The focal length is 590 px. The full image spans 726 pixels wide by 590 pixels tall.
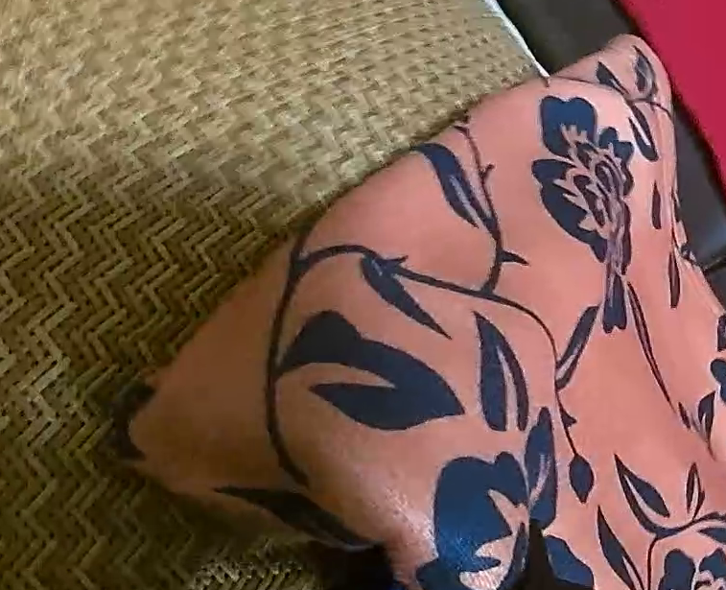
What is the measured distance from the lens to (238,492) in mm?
103

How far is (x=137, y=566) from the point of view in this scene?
0.110 meters

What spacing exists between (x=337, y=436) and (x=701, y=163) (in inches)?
16.73

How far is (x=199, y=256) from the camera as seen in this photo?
0.489ft

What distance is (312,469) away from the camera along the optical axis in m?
0.093

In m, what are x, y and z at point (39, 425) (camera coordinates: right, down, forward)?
(-0.070, 0.024, 0.110)

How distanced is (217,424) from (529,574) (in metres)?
0.062

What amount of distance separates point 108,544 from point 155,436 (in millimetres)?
27

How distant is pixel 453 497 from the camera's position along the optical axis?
0.093 metres

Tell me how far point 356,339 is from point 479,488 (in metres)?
0.034

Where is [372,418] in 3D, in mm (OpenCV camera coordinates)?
(1, 20, 95)

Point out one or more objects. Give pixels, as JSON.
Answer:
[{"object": "woven straw mat", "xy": [23, 108]}]

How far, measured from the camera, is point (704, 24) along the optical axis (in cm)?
36.6

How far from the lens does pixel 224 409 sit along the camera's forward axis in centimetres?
10.2

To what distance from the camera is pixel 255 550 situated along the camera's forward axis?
5.00 inches
